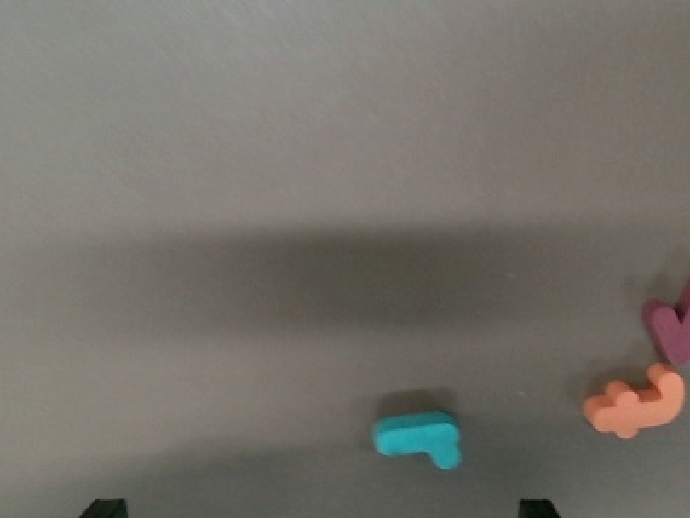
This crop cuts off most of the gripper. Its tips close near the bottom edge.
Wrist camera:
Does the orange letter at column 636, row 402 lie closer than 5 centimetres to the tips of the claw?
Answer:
nope
